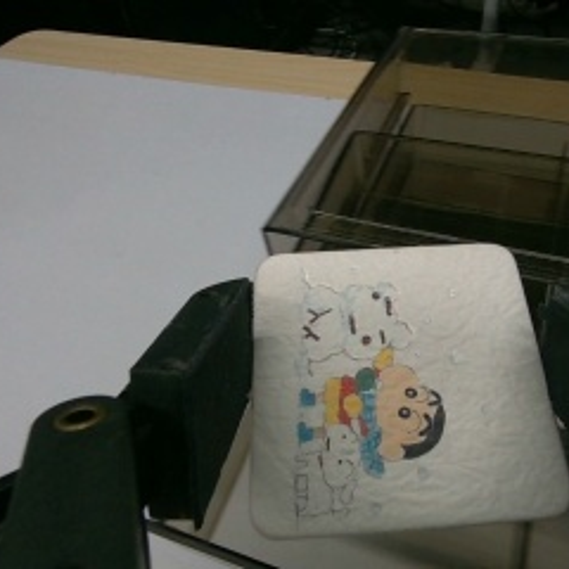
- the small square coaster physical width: 5.0 centimetres
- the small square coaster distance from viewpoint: 8.5 centimetres
